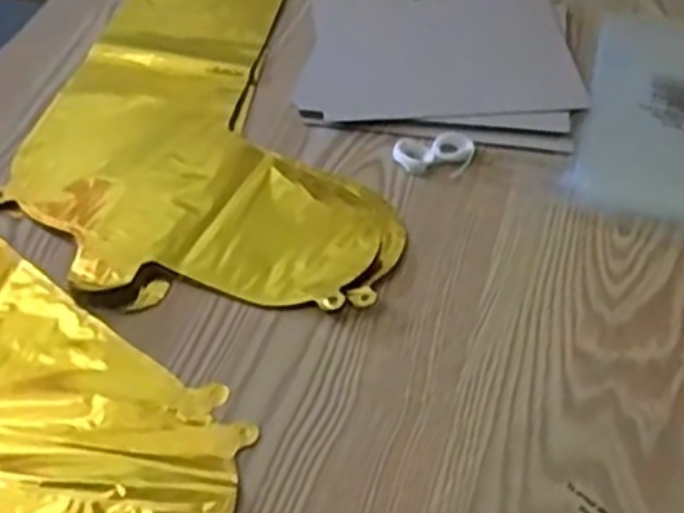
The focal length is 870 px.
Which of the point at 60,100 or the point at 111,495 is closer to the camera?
the point at 111,495

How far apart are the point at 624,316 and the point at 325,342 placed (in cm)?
17.4

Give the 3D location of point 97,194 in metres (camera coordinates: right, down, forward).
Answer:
(-0.154, -0.039, 0.570)

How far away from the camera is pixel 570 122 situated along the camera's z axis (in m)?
0.62

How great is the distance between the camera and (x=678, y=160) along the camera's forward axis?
0.59 meters

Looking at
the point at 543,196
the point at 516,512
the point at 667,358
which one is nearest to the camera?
the point at 516,512

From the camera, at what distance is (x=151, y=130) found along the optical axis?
61.5cm

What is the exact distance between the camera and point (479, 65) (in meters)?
0.66

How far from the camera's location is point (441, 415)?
45.1 cm

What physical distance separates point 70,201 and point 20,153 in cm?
6.0

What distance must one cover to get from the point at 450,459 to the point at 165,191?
0.26 m

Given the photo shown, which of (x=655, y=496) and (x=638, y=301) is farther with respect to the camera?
(x=638, y=301)

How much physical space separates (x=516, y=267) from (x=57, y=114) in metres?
0.34

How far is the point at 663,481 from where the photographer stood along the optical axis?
420 mm

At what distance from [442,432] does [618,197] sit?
0.725 feet

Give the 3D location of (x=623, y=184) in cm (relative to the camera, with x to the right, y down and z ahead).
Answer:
(18.8, -4.8, 57.4)

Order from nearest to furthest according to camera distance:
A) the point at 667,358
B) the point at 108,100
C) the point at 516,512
1. the point at 516,512
2. the point at 667,358
3. the point at 108,100

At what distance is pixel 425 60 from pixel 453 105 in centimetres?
5.5

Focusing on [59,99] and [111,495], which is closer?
[111,495]

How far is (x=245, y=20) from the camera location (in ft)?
2.36

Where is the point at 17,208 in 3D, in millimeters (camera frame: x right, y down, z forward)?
(-203, -29, 566)

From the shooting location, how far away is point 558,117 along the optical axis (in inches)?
24.38

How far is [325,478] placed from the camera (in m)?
0.43
